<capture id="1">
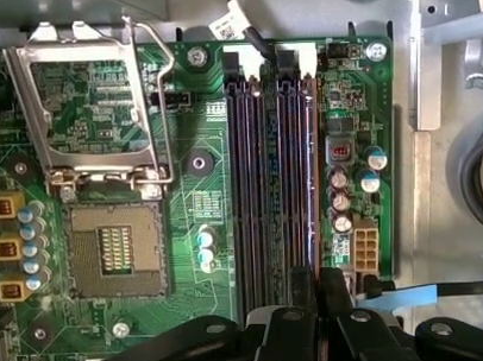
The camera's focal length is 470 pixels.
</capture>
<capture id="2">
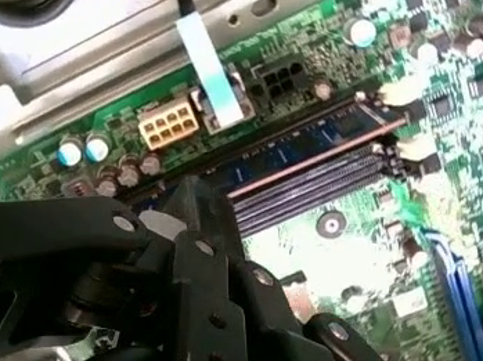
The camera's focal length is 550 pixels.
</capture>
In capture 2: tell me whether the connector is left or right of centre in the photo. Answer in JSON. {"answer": "left"}
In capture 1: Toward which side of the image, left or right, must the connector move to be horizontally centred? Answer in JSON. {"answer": "left"}
